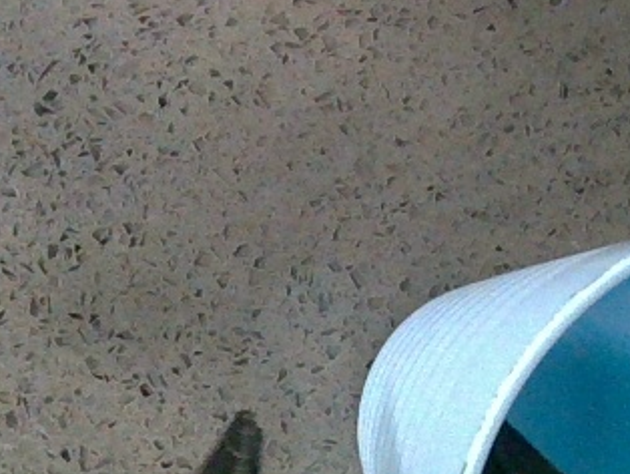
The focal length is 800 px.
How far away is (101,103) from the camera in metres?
0.15

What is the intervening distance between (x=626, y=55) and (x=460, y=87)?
0.135 feet

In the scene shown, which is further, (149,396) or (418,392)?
(149,396)

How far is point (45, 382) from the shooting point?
147 mm

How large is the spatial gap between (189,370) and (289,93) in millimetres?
59

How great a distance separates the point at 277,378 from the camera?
157 mm

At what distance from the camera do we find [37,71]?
151mm

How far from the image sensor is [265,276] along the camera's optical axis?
0.16 m

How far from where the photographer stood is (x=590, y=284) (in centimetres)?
7.8

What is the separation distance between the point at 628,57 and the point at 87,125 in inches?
4.67

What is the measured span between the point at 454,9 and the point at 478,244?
50 mm

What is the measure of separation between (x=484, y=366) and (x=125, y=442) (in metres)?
0.09

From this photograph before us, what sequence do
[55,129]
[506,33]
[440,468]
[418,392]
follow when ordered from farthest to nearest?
[506,33] > [55,129] > [418,392] > [440,468]

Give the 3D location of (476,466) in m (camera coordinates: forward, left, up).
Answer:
(0.076, -0.015, -0.022)

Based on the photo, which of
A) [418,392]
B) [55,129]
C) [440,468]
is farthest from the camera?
[55,129]

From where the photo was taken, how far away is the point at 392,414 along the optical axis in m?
0.12

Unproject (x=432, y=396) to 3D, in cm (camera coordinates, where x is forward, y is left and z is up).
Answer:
(9.6, -1.4, -1.9)

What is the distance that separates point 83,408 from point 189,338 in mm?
24

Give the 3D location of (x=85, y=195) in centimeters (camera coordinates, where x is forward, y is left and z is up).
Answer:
(15.2, 4.4, 0.8)

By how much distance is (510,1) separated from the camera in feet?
0.57

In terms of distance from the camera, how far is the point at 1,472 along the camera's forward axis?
14.4 centimetres

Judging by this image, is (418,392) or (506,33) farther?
(506,33)
